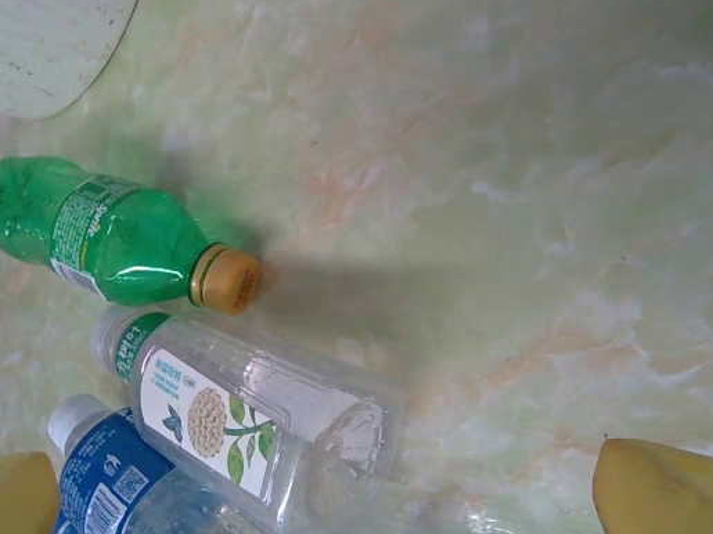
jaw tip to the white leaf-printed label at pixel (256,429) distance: 89 mm
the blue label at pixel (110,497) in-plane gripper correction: left 87 mm, then down 111 mm
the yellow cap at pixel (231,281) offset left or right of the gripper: left 38 mm
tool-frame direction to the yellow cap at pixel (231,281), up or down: down
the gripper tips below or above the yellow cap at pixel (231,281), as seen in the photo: below
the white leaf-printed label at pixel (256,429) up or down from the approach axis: down
